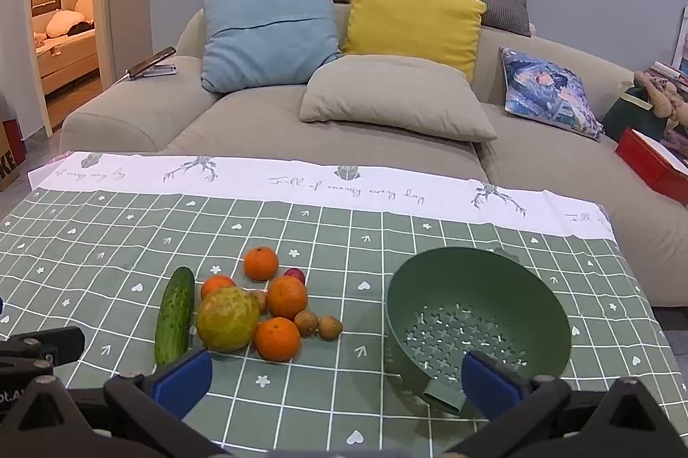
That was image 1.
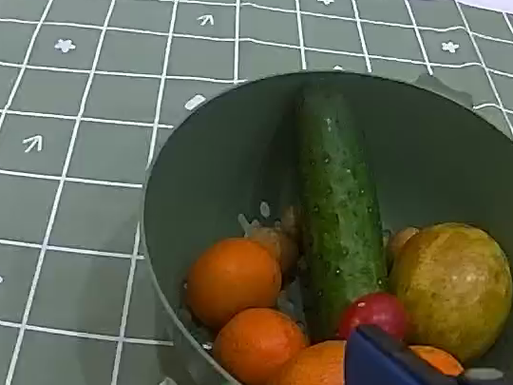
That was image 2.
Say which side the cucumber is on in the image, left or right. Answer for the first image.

Left

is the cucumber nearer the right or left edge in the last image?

Right

